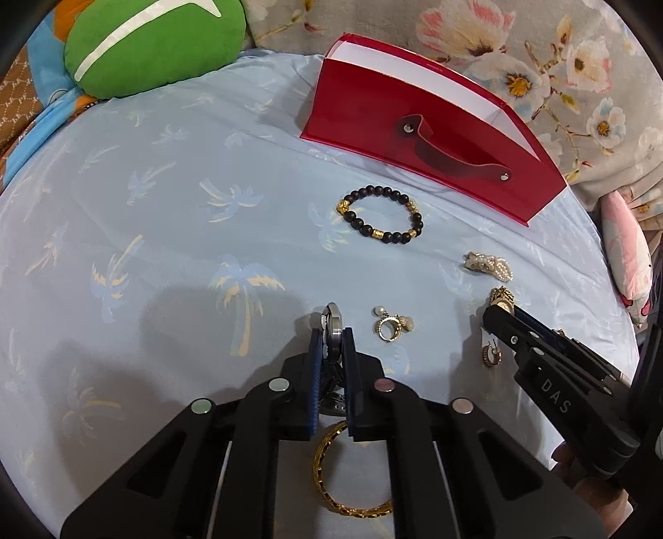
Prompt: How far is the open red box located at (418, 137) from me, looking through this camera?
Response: About 19.3 cm

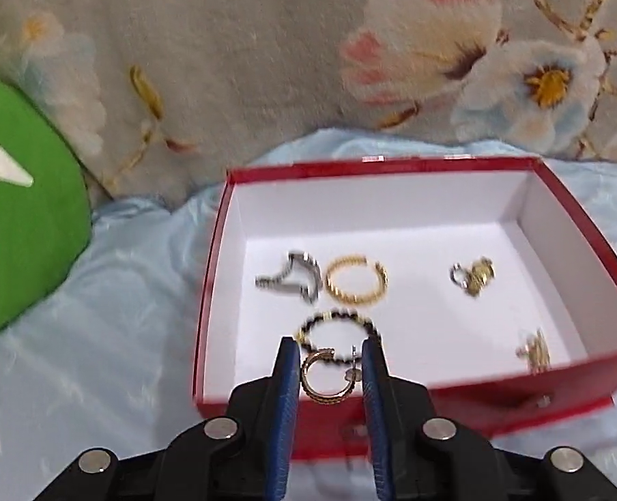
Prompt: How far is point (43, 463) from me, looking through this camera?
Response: About 25.7 cm

